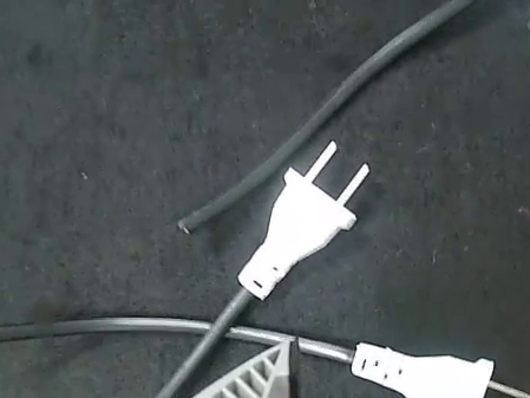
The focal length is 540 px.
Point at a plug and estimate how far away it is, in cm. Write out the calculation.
Location: (306, 216)
Endpoints: (272, 209), (333, 237)
Size in pixels = sqrt((333 - 272)^2 + (237 - 209)^2) = 67 px
Real size: about 2.0 cm
Distance = focal length * real size / size in pixels = 540 * 2.0 / 67 = 16.1 cm
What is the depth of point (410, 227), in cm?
16.6
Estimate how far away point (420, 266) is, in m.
0.16
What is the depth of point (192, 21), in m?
0.18
